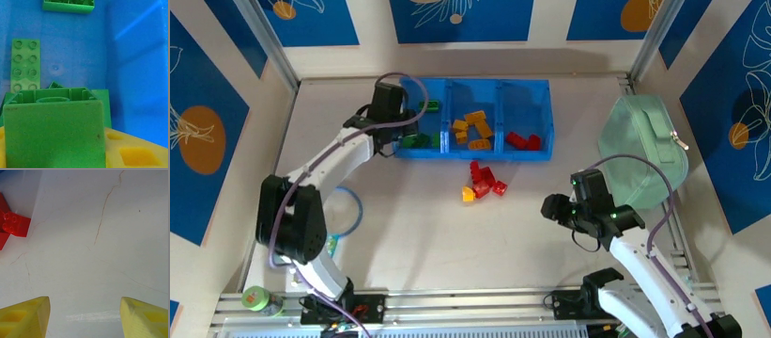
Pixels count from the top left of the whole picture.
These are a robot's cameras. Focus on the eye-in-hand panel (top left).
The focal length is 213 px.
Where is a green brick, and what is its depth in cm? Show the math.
Pixel: (54, 150)
Endpoints: (5, 137), (104, 134)
Size in pixels = sqrt((104 - 5)^2 + (137 - 134)^2) = 99 px
Physical size ≈ 3.1 cm
Distance from the camera = focal length * physical size / size in pixels = 213 * 3.1 / 99 = 6.7 cm
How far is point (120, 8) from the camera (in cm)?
24.8
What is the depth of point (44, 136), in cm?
6.6
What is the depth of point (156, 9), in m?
0.180
